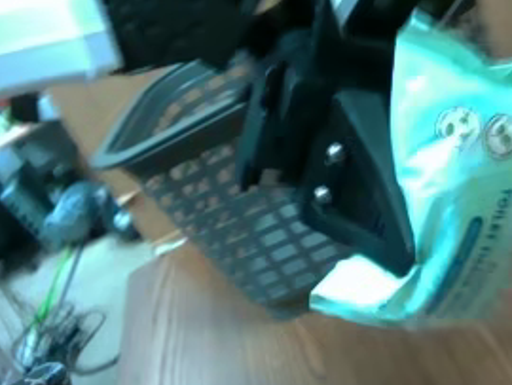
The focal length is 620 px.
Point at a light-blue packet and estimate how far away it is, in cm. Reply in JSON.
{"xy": [492, 124], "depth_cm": 17.8}
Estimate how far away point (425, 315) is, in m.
0.208
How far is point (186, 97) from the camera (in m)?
0.760
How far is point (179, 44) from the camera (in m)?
0.311
